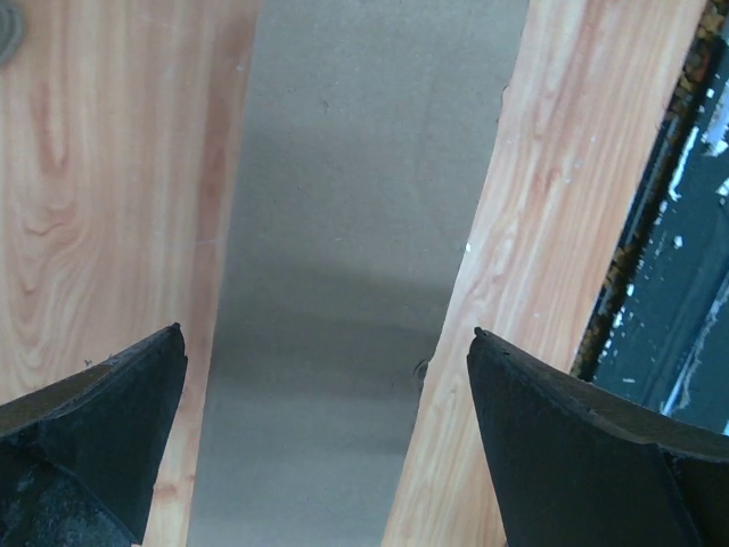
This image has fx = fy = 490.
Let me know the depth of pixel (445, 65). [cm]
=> 11.4
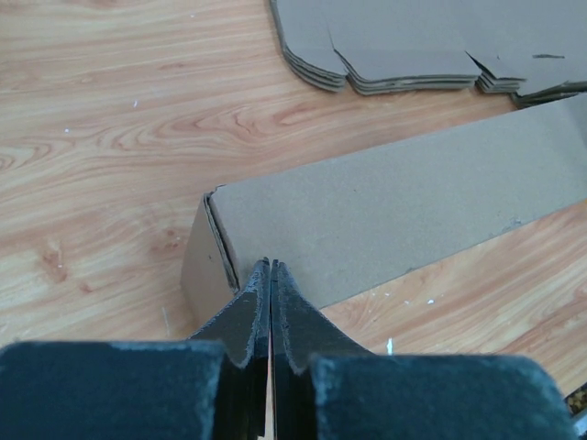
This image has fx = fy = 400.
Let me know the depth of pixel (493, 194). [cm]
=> 20.2
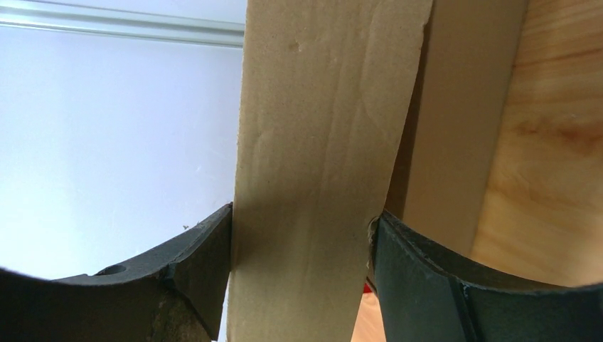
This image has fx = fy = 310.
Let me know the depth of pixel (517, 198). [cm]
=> 18.3
